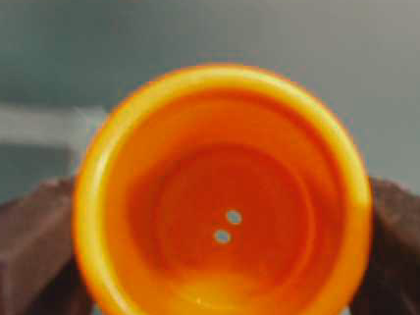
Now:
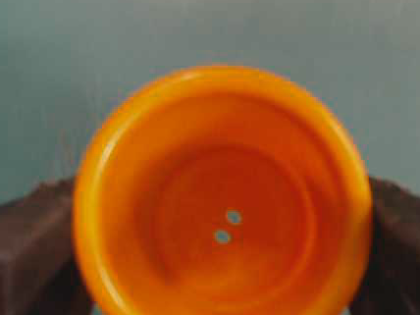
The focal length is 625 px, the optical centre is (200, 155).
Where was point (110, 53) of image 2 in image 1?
out of view
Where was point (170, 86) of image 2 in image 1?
moved
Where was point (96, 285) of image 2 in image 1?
moved
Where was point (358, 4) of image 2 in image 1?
out of view
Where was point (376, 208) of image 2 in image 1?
on the gripper
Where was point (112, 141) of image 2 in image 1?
moved
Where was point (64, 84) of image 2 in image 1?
out of view
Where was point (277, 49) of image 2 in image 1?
out of view
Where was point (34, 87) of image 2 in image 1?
out of view
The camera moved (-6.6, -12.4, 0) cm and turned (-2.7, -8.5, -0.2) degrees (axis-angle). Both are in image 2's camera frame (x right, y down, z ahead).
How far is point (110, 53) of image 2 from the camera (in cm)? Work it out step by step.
Match in image 1: out of view, so can't triangulate
Estimated depth ≈ 25.9 cm
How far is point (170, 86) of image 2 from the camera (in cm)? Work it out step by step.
Match in image 1: it moved, so can't triangulate
Estimated depth ≈ 11.8 cm
